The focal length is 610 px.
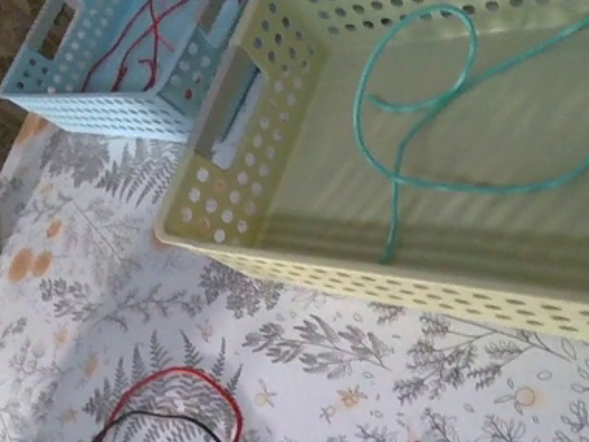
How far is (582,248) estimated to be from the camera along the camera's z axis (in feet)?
1.009

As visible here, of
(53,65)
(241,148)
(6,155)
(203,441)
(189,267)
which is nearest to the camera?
(203,441)

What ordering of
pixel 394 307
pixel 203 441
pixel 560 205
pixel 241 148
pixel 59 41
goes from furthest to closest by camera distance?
pixel 59 41 → pixel 241 148 → pixel 203 441 → pixel 394 307 → pixel 560 205

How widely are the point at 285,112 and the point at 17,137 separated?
46.4cm

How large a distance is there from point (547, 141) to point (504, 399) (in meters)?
0.144

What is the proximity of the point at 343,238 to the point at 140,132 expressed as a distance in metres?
0.259

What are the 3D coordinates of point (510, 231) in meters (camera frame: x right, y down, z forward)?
(0.116, 0.006, 0.332)

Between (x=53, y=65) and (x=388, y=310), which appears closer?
(x=388, y=310)

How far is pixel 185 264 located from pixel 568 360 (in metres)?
0.286

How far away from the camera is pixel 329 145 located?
1.437 ft

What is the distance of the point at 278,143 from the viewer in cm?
44.5

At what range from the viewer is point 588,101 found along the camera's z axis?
343 millimetres

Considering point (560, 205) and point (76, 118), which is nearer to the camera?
point (560, 205)

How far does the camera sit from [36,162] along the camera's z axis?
698 millimetres

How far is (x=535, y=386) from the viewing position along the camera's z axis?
0.956 feet

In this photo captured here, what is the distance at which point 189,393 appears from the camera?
41.0 cm

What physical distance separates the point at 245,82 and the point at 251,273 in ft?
0.446

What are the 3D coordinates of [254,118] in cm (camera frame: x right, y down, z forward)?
(-2.8, -7.1, 42.9)

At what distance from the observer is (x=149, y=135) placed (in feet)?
1.844

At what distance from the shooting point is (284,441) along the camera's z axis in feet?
1.157

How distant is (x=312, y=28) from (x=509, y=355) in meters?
0.277

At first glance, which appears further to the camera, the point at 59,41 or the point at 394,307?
the point at 59,41

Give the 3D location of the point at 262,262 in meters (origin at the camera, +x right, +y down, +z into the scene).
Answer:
(-0.019, 0.025, 0.351)
